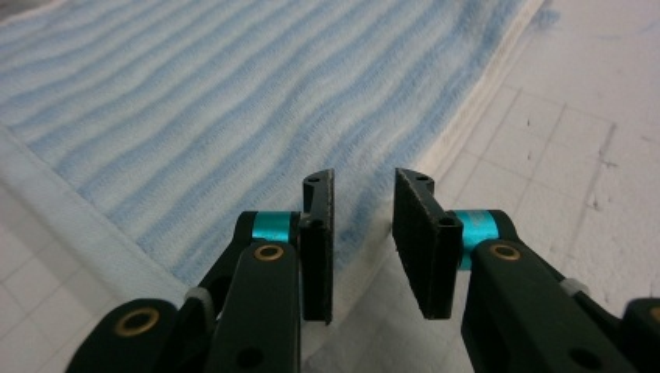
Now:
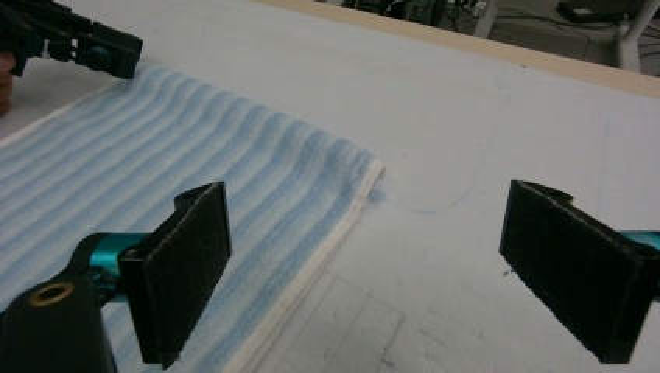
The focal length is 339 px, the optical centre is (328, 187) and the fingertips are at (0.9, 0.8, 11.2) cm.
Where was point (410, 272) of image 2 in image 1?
[608, 88]
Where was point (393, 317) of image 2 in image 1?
[601, 125]
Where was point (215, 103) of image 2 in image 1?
out of view
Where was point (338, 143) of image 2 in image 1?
out of view
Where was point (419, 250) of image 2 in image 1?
[613, 70]
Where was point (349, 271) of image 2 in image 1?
[533, 86]
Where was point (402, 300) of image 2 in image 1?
[607, 111]
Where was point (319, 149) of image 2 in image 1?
out of view
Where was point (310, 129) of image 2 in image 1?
out of view
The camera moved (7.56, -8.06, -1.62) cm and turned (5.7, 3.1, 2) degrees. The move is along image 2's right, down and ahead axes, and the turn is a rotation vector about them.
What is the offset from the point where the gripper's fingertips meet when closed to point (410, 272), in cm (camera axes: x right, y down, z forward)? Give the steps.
Same point in image 1: (608, 88)
Lens distortion: small
Without the rotation = (608, 88) rotated by (-5.7, -3.1, -2) degrees = (569, 118)
Parallax in x = 569 - 410 = 159 px
Pixels from centre = 569 - 328 = 241 px
Depth = (focal length × move right - pixels from centre × move ahead) / parallax = (339 × 7.56 - 241 × (-1.62)) / 159 = (2562.84 - (-390.42)) / 159 = 2953.26 / 159 = 18.6 cm
Right of the camera = (x - centre x) × depth / focal length = (410 - 328) × 18.6 / 339 = 4.5 cm
Down from the camera = (y - centre y) × depth / focal length = (272 - 187) × 18.6 / 339 = 4.7 cm
From the fingertips = (right, down, depth) - fingertips = (4.5, 4.7, 18.6) - (0.9, 0.8, 11.2) = (3.6, 3.9, 7.4) cm
Would the fingertips close on that exact spot? no
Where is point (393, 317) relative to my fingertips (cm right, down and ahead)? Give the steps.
Same point in image 1: (601, 125)
Lens distortion: small
Without the rotation = (601, 125) rotated by (-5.7, -3.1, -2) degrees = (567, 152)
Parallax in x = 567 - 393 = 174 px
Pixels from centre = 567 - 328 = 239 px
Depth = (focal length × move right - pixels from centre × move ahead) / parallax = (339 × 7.56 - 239 × (-1.62)) / 174 = (2562.84 - (-387.18)) / 174 = 2950.02 / 174 = 17.0 cm
Right of the camera = (x - centre x) × depth / focal length = (393 - 328) × 17.0 / 339 = 3.3 cm
Down from the camera = (y - centre y) × depth / focal length = (317 - 187) × 17.0 / 339 = 6.5 cm
From the fingertips = (right, down, depth) - fingertips = (3.3, 6.5, 17.0) - (0.9, 0.8, 11.2) = (2.4, 5.7, 5.8) cm
Would the fingertips close on that exact spot? no
